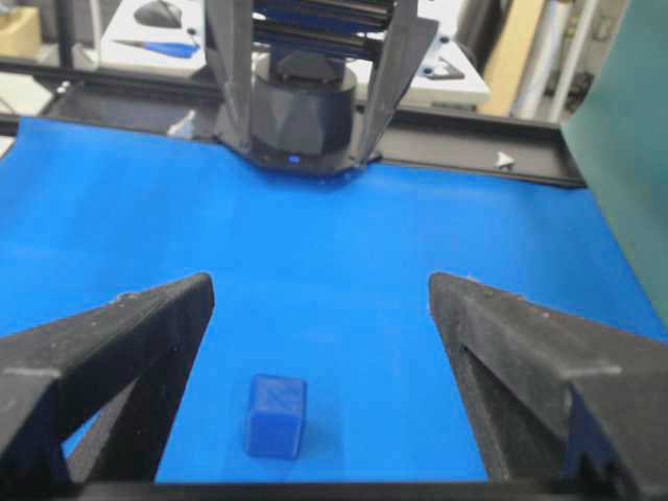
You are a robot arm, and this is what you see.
the block at column 277, row 414 long side: 0.055 m
width (the block at column 277, row 414): 0.037 m
the block at column 277, row 414 z-depth: 0.439 m
